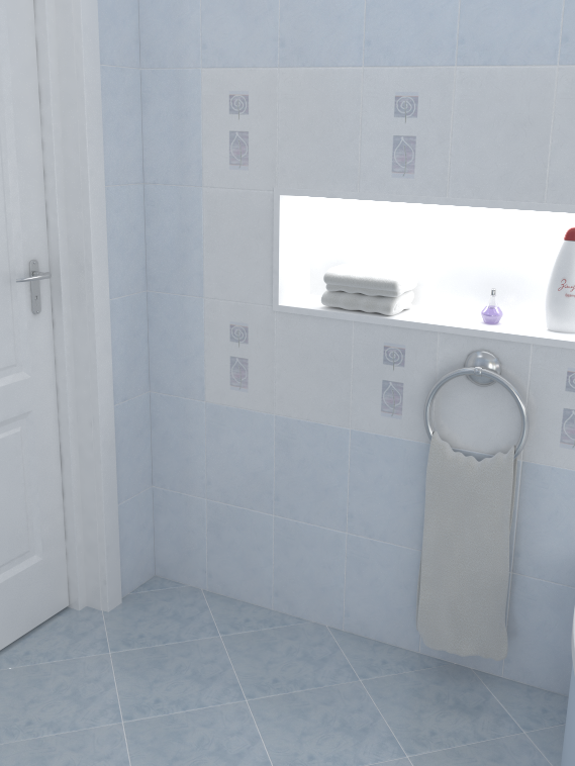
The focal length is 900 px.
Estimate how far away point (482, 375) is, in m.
2.37
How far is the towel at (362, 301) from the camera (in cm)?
259.4
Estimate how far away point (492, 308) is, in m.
2.40
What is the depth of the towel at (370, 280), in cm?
257.6
